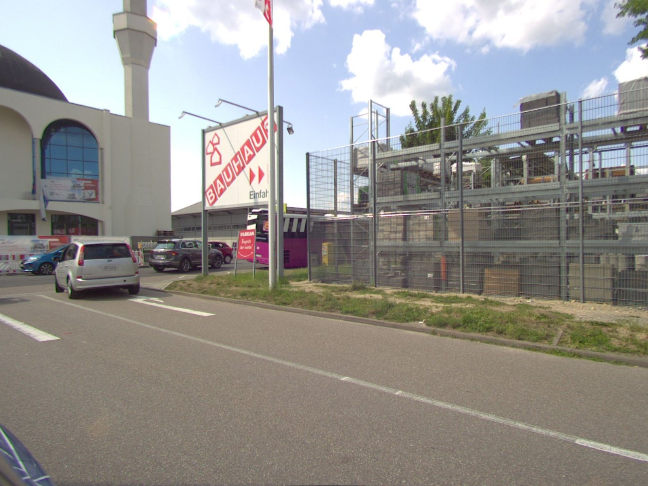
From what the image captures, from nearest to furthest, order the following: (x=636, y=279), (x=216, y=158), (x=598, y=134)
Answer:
(x=636, y=279)
(x=598, y=134)
(x=216, y=158)

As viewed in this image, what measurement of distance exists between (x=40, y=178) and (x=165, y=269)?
16783 mm

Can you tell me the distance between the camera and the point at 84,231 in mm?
32248

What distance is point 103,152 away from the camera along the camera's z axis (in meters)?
32.4

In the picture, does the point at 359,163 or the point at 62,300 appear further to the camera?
the point at 359,163

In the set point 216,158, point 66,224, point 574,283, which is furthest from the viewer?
point 66,224

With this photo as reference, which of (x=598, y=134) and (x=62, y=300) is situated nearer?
(x=598, y=134)

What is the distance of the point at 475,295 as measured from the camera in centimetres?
962

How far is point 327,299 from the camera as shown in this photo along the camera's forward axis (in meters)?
9.45

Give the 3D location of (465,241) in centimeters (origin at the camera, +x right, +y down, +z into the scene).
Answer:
(341, -5, 972)

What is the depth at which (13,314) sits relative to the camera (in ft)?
28.4

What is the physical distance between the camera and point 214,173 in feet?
48.3

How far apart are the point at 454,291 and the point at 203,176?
32.5 ft

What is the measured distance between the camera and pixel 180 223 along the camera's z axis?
53191 mm

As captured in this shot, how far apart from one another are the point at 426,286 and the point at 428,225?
1595 millimetres

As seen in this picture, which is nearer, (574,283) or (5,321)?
(5,321)

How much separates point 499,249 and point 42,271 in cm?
2001

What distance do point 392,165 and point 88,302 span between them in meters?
9.59

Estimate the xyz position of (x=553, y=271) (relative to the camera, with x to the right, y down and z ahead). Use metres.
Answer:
(5.04, 0.60, 8.80)

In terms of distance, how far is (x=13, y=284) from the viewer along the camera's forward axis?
51.1ft

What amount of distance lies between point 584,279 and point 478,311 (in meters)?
2.84

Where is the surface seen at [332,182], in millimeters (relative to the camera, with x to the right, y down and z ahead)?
(262, -1775, 12133)

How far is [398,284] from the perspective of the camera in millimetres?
10850
